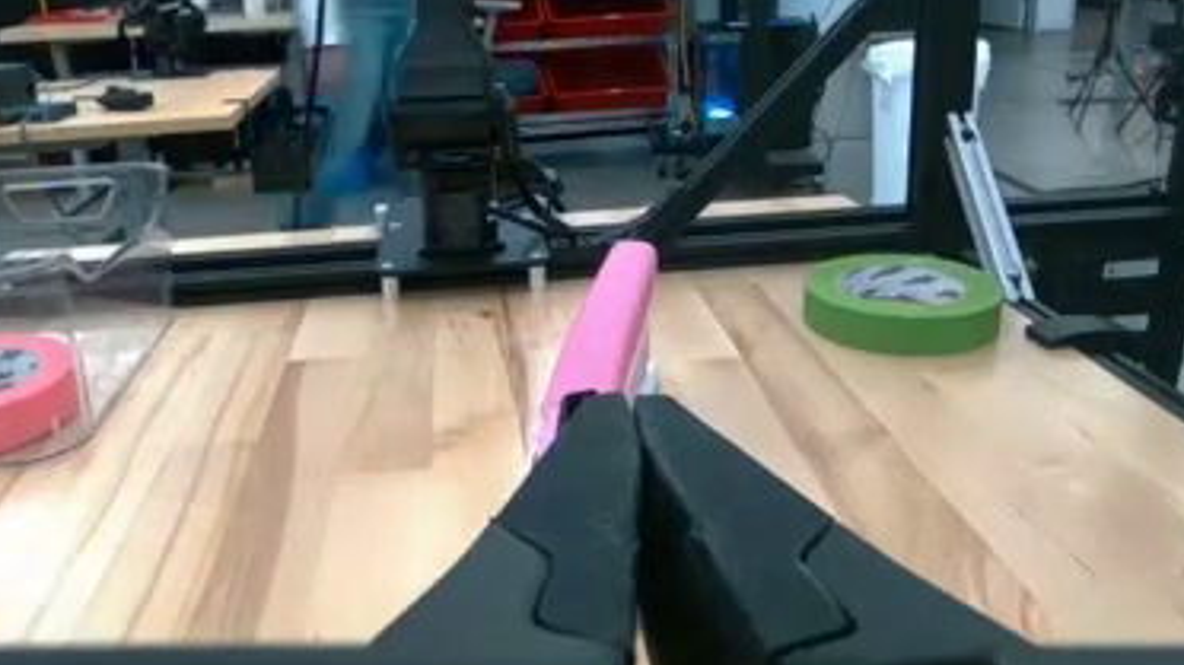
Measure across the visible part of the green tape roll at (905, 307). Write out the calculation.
Actual size: about 11.5 cm
Opposite edges: (806, 305), (1000, 305)
Size in the image = 1000 - 806 = 194 px
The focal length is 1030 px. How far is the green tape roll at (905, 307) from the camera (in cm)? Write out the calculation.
Distance from the camera = focal length * actual size / size in the image = 1030 * 11.5 / 194 = 61.1 cm
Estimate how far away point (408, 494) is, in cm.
48.7
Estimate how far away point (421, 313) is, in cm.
71.9
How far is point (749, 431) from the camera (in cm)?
53.1
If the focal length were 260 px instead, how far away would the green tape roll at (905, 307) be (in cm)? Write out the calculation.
Distance from the camera = focal length * actual size / size in the image = 260 * 11.5 / 194 = 15.4 cm
